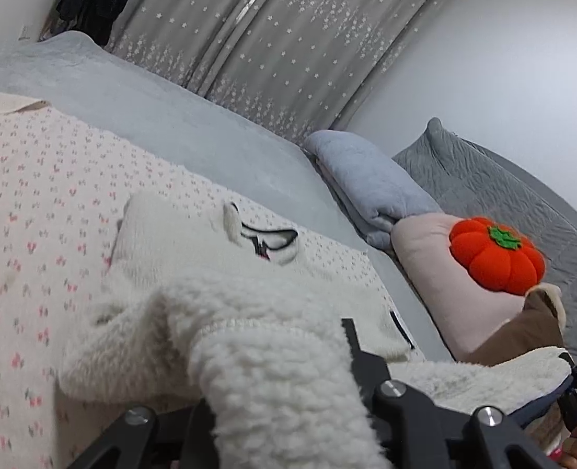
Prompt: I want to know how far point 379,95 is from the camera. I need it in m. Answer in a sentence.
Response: The depth at point 379,95 is 2.57 metres.

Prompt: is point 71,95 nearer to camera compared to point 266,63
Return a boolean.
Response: true

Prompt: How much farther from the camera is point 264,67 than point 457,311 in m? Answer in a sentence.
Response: The depth of point 264,67 exceeds that of point 457,311 by 1.47 metres.

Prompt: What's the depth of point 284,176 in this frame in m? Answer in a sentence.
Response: Point 284,176 appears at a camera distance of 1.07 metres.

